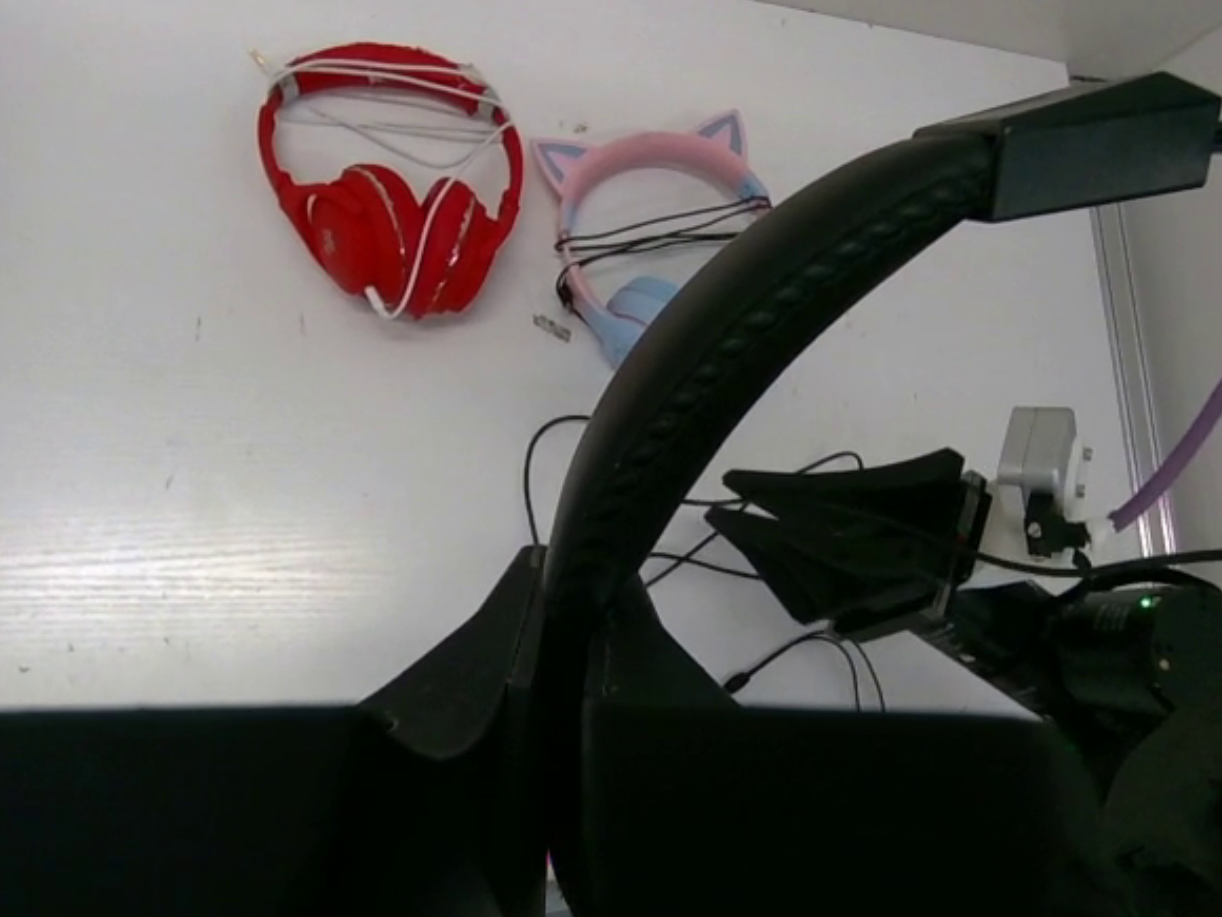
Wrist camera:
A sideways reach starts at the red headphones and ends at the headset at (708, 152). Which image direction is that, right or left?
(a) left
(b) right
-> b
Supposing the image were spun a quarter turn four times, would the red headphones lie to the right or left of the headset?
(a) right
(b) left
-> b
